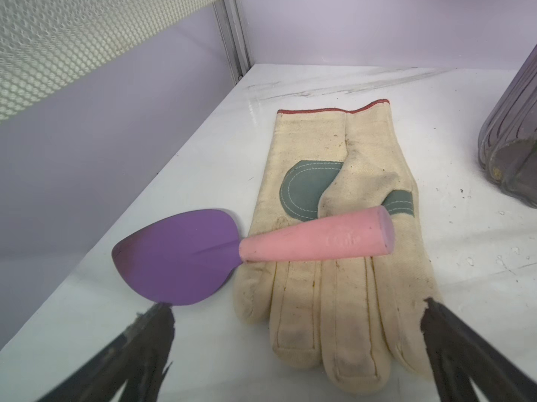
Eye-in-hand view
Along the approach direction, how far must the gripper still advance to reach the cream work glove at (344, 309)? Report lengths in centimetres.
3.7 cm.

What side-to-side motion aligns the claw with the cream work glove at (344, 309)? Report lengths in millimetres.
Right: 24 mm.

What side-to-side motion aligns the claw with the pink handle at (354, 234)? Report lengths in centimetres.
Right: 2.8 cm.

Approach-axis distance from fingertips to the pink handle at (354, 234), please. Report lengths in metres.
0.048 m.

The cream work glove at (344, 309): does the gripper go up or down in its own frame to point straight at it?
Down.

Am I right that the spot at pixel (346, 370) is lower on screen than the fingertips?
Yes.

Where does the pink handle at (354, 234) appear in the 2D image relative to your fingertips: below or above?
Above.

